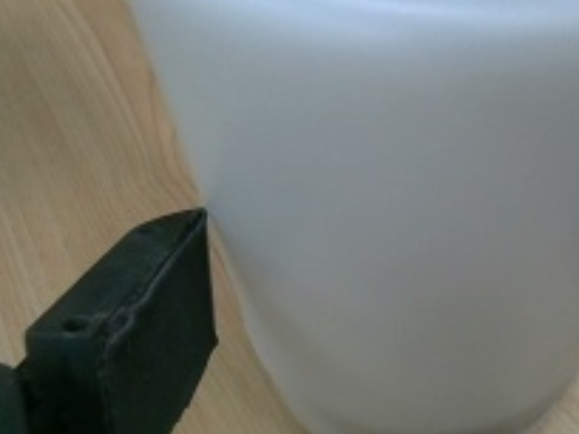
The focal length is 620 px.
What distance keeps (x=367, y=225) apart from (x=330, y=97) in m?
0.016

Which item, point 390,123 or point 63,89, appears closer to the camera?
point 390,123

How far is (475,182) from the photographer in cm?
6.1

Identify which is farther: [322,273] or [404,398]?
[404,398]

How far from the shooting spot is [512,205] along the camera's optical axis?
63 mm

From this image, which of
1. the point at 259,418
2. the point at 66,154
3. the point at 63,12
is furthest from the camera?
the point at 63,12

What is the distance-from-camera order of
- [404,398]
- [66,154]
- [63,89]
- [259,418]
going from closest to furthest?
1. [404,398]
2. [259,418]
3. [66,154]
4. [63,89]

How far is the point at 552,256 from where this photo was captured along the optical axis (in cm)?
6.5

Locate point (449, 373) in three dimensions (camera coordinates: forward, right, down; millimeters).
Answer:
(102, 27, 26)

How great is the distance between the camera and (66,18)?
27.8 cm

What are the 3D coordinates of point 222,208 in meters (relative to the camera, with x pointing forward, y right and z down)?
(0.080, -0.008, -0.001)

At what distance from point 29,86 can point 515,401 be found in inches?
8.68

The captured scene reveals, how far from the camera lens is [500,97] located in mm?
48

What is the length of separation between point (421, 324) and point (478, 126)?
0.108 feet

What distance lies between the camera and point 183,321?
86 mm

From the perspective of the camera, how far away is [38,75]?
10.07 inches

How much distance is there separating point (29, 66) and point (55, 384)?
0.221m

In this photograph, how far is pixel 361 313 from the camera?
77 mm

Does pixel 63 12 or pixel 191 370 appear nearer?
pixel 191 370

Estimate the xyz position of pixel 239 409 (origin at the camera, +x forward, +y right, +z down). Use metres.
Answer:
(0.158, -0.012, 0.048)

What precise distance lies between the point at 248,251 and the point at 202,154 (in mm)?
15

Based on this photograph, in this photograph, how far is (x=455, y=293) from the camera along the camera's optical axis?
70 mm

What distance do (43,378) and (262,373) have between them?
10.0 centimetres
